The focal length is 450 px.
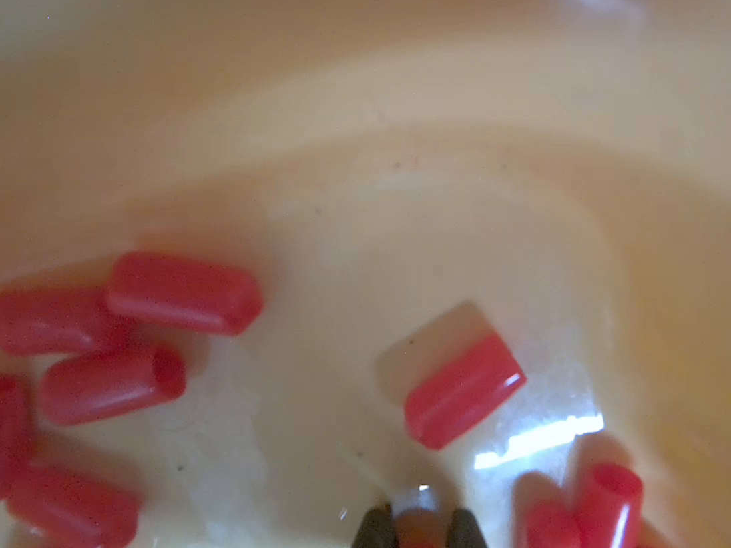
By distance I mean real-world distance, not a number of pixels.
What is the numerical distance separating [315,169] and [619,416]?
75 mm

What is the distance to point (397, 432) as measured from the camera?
92 mm

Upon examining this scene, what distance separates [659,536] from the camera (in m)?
0.090

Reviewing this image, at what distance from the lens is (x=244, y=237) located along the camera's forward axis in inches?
3.27

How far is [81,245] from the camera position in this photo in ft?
0.288

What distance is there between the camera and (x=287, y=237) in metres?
0.082

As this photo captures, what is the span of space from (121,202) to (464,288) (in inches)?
2.52

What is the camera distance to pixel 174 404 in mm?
94

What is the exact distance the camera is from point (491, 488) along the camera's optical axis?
93 millimetres

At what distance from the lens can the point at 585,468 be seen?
0.089 meters

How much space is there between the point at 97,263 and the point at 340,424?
53mm

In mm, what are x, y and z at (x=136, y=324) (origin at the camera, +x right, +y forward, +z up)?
(-41, 88, -9)

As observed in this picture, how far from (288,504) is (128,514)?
32 millimetres

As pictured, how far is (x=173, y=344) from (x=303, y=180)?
0.039 metres

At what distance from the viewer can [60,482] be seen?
3.87 inches

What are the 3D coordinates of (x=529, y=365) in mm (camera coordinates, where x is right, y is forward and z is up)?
(32, 84, -17)

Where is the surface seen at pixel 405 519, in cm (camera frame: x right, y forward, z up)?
(0.9, 9.7, -5.0)
